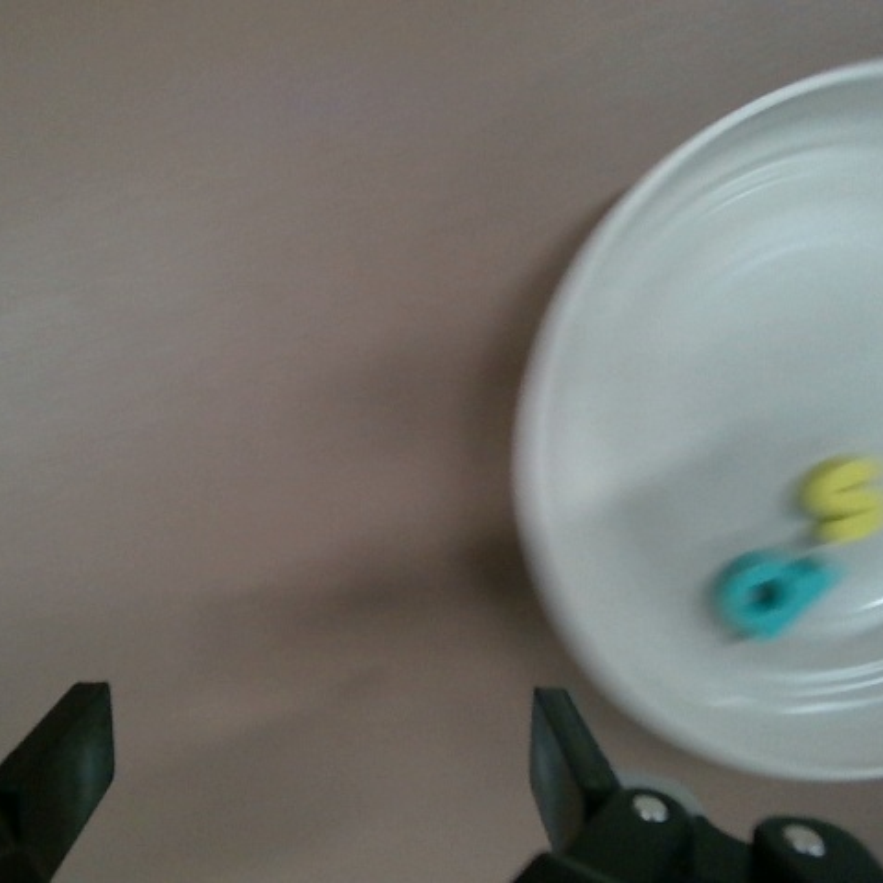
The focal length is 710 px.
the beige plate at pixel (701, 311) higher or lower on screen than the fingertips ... Higher
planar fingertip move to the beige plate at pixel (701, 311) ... Right by 0.106m and up by 0.093m
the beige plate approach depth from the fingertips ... 0.051m
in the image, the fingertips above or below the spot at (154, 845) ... Above
